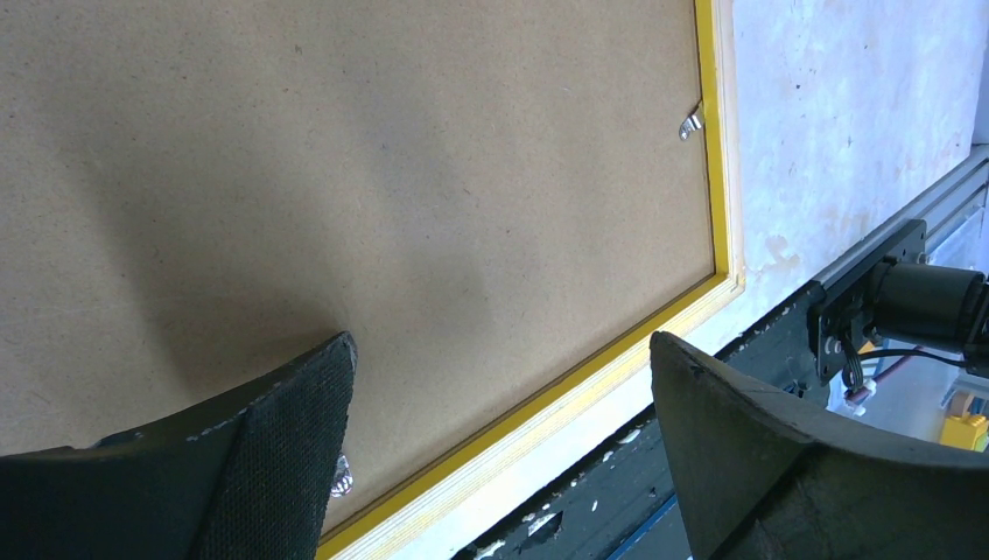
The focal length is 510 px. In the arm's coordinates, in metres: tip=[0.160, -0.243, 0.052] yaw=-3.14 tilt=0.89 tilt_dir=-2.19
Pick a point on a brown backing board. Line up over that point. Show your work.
Brown backing board: pixel (397, 172)
Where the gripper would land: (446, 321)
Gap right in the picture ≈ -0.019 m
Gap up in the picture ≈ 0.051 m
Picture right, in the arm's axes = (cos(yaw), sin(yaw)) = (cos(-3.14), sin(-3.14)) = (-1.000, -0.002)
Picture up, in the arm's axes = (-sin(yaw), cos(yaw)) = (0.002, -1.000)
Move = gap right × picture right + gap up × picture up = -0.019 × (-1.000, -0.002) + 0.051 × (0.002, -1.000) = (0.019, -0.051) m
Target = tip + move = (0.160, -0.243) + (0.019, -0.051) = (0.179, -0.294) m
Distance to move = √(0.019² + (-0.051)²) = 0.054 m
Lined up before the move (within 0.02 m)? 0.054 ≥ 0.02, so no
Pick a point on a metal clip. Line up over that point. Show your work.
Metal clip: pixel (692, 125)
Where the gripper would land: (446, 321)
Gap right in the picture ≈ 0.130 m
Gap up in the picture ≈ 0.075 m
Picture right, in the arm's axes = (cos(yaw), sin(yaw)) = (cos(-3.14), sin(-3.14)) = (-1.000, -0.002)
Picture up, in the arm's axes = (-sin(yaw), cos(yaw)) = (0.002, -1.000)
Move = gap right × picture right + gap up × picture up = 0.130 × (-1.000, -0.002) + 0.075 × (0.002, -1.000) = (-0.130, -0.075) m
Target = tip + move = (0.160, -0.243) + (-0.130, -0.075) = (0.030, -0.318) m
Distance to move = √((-0.130)² + (-0.075)²) = 0.150 m
Lined up before the move (within 0.02 m)? 0.150 ≥ 0.02, so no
